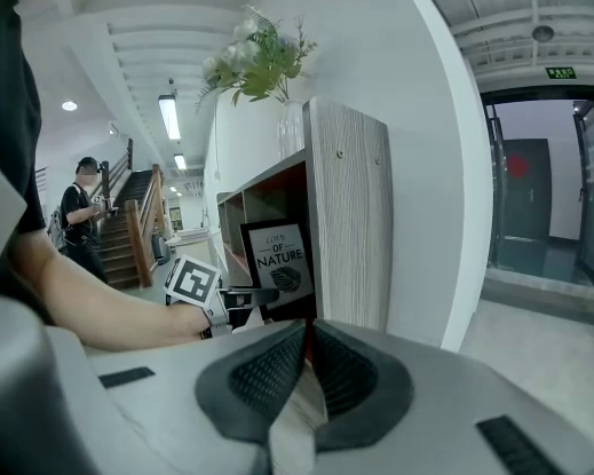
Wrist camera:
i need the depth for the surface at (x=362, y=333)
8 cm
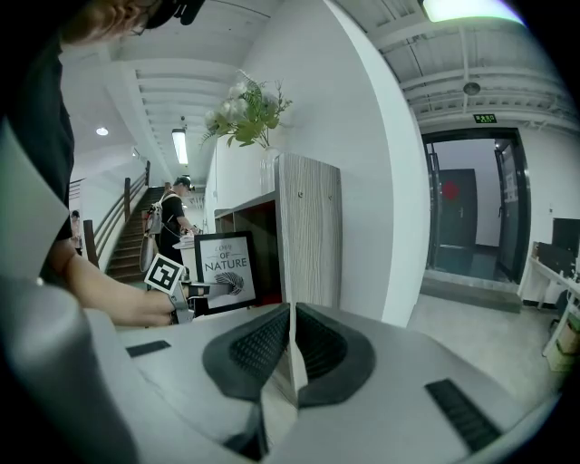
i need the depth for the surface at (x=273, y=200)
18 cm
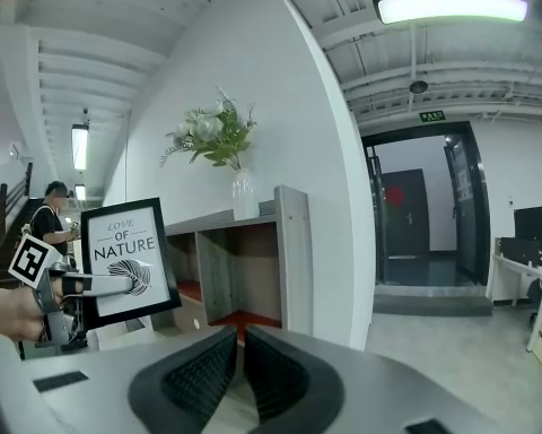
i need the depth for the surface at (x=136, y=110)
133 cm
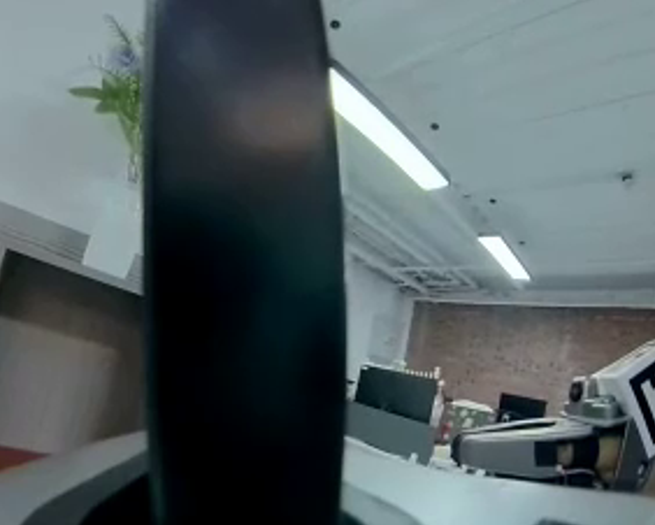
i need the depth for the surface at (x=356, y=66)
199 cm
